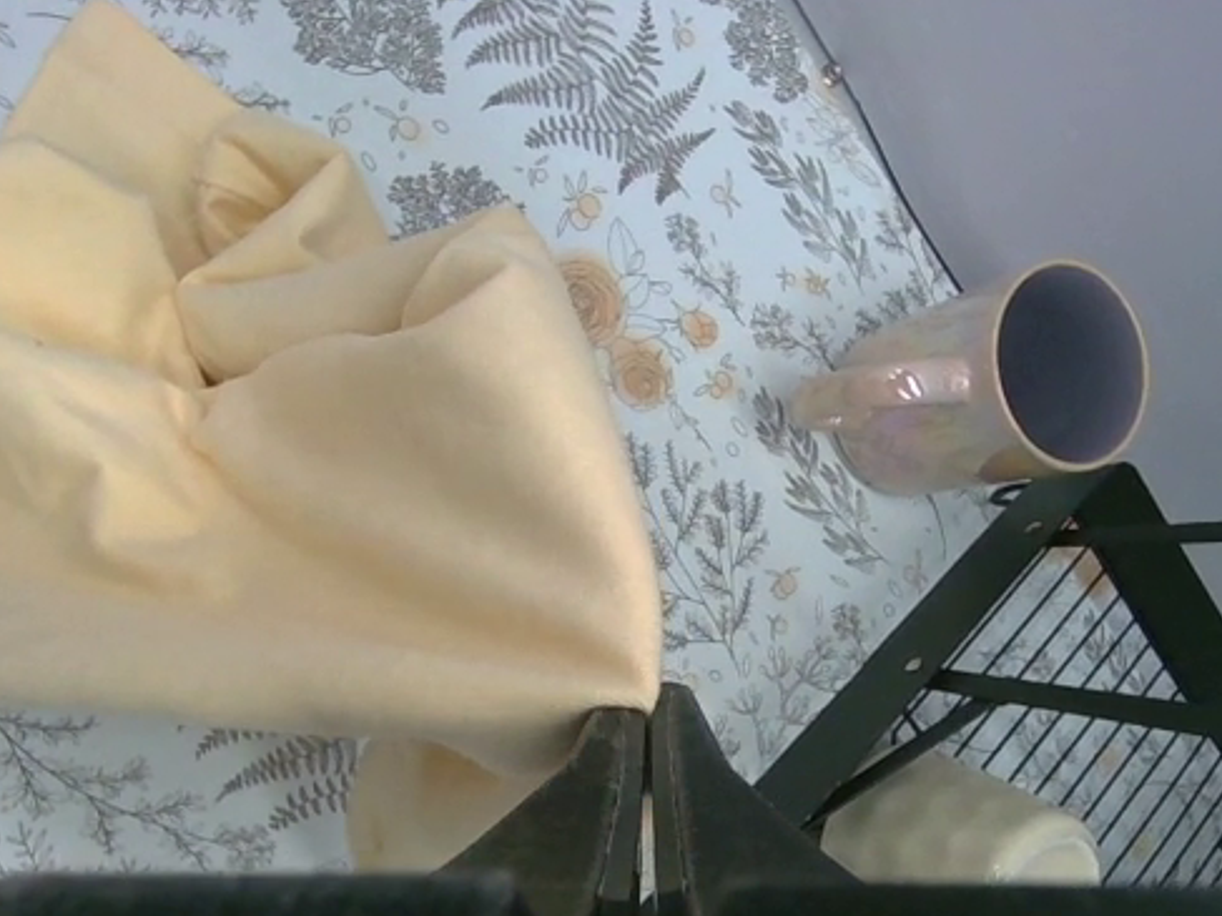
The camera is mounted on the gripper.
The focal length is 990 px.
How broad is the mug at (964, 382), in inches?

I'd estimate 3.2 inches.

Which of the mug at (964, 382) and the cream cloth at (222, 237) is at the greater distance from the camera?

Probably the mug.

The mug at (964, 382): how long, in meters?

About 0.136 meters.

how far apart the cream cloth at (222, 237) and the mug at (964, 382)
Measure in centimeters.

I get 27.3 centimeters.

